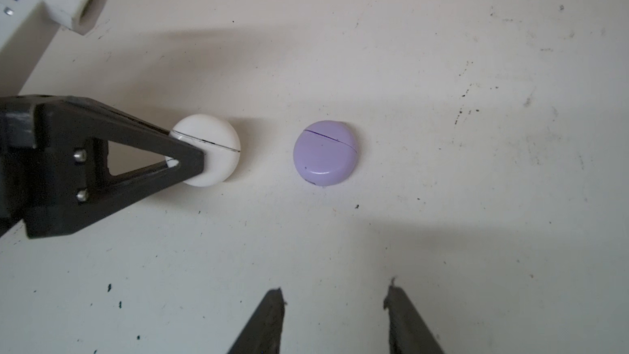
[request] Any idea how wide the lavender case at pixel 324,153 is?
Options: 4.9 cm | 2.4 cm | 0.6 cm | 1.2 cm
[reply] 4.9 cm
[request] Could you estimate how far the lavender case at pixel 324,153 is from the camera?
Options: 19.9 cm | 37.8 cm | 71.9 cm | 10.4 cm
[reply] 19.9 cm
